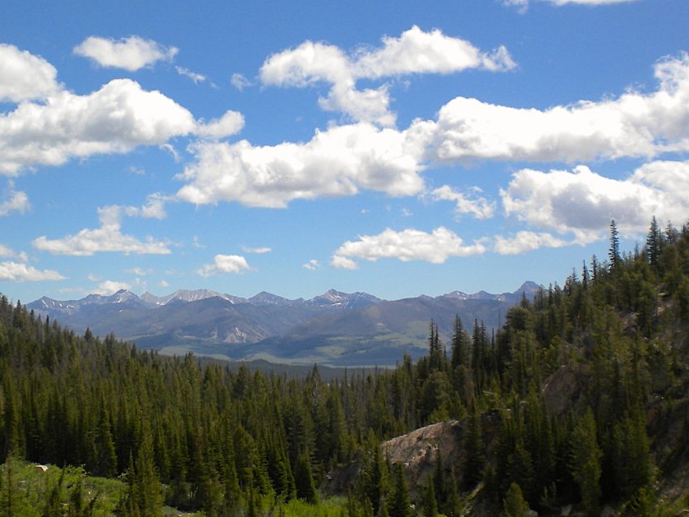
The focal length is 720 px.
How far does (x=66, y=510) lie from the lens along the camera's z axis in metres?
65.0

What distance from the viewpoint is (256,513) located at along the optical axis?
71.8m

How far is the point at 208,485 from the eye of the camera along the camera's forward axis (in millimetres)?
74397

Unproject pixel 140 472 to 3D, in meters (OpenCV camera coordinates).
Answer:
(-21.98, 22.99, 75.88)

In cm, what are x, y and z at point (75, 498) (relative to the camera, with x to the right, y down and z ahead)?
(-2537, 2258, 6577)

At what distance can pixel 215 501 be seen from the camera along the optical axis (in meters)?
73.6

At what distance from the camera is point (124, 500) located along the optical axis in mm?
70154

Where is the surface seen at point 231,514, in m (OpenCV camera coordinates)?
(-11.89, 26.85, 74.72)

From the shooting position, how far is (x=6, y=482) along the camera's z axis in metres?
76.2

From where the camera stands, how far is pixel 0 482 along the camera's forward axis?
74.8 m

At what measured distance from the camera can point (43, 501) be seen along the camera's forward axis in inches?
2901

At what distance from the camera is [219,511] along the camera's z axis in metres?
74.4
